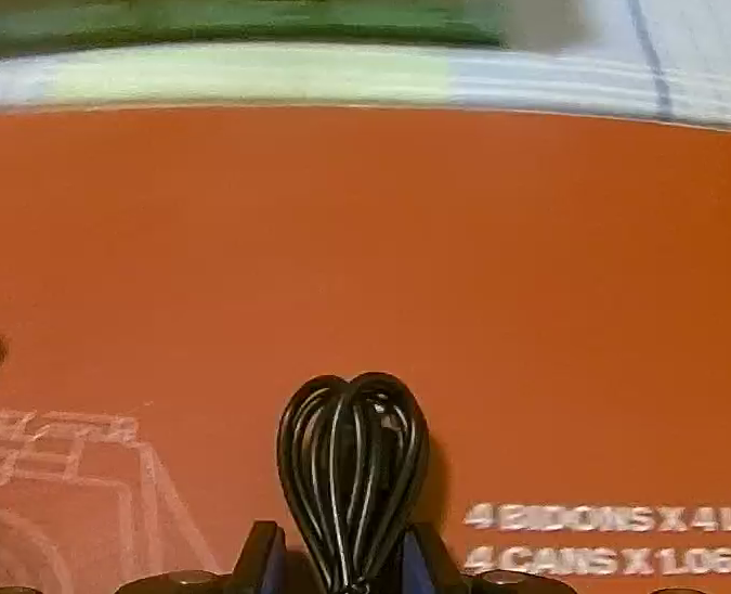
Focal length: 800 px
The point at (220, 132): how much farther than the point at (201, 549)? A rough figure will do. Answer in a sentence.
The extra depth of the point at (220, 132) over the point at (201, 549) is 10 cm.
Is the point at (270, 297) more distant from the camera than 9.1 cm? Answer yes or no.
yes
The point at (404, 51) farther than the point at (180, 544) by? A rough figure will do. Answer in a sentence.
The additional distance from the camera to the point at (404, 51), beyond the point at (180, 544), is 12 cm.
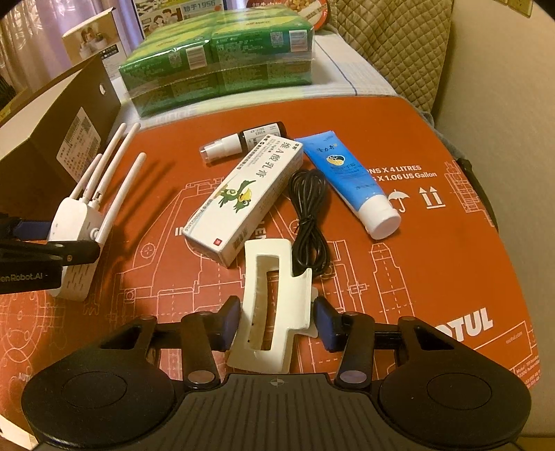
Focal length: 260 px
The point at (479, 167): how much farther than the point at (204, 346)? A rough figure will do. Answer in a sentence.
The extra depth of the point at (479, 167) over the point at (204, 346) is 56 cm.
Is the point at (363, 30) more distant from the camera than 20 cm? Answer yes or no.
yes
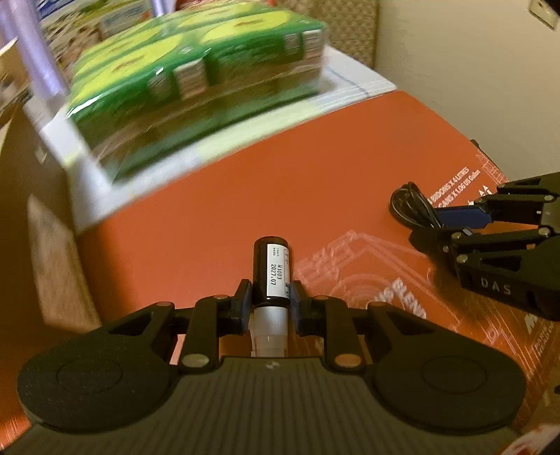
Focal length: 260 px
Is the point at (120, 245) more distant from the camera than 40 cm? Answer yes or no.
no
